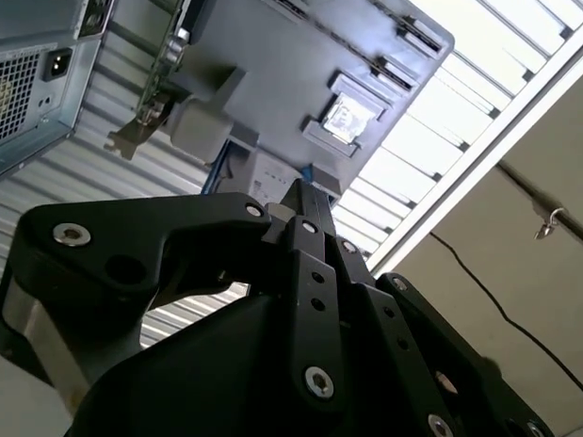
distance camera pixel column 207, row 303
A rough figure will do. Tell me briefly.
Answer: 483 mm, roughly.
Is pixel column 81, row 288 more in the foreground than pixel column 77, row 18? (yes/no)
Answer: Yes
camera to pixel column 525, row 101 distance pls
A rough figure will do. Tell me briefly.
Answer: Roughly 343 mm from the viewpoint.
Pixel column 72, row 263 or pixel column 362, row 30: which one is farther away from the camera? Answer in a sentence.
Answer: Pixel column 362, row 30 sits farther back.
